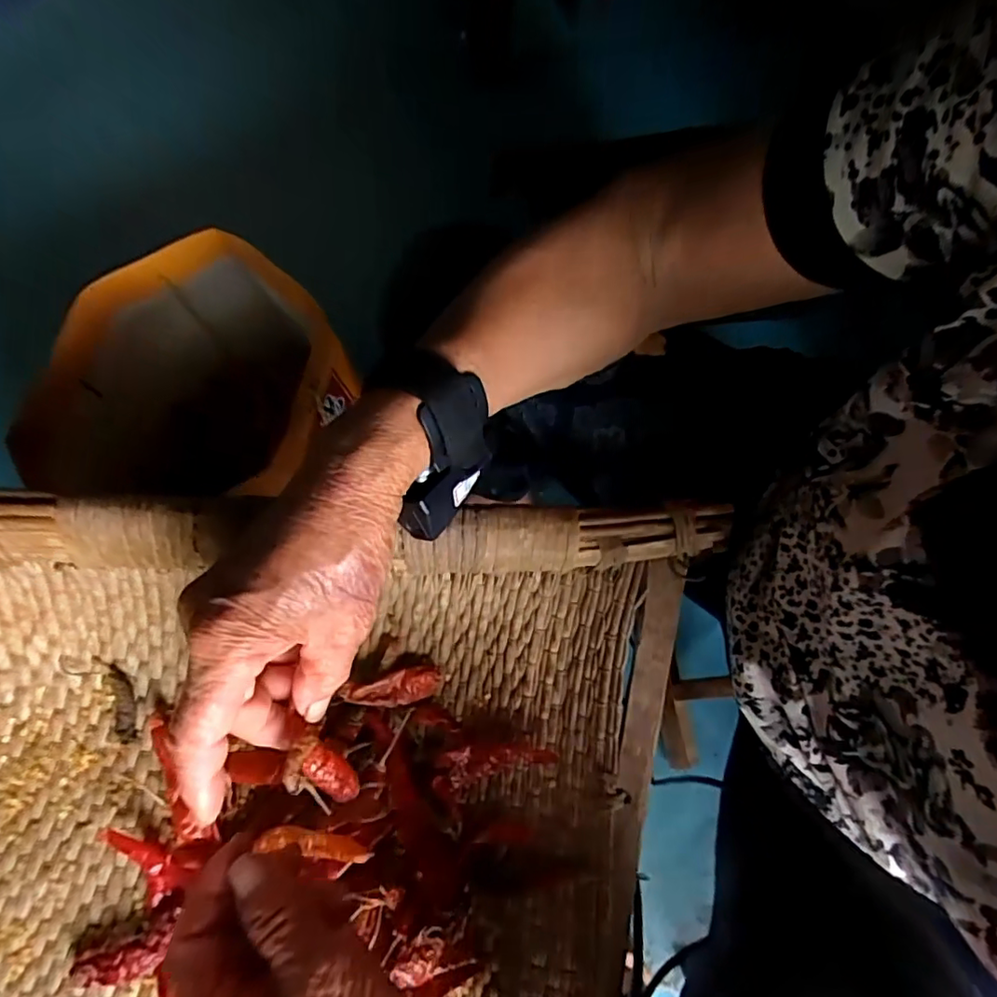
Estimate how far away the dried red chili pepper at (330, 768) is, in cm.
24.8
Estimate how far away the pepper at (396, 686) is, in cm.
32.4
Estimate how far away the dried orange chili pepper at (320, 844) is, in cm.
29.4
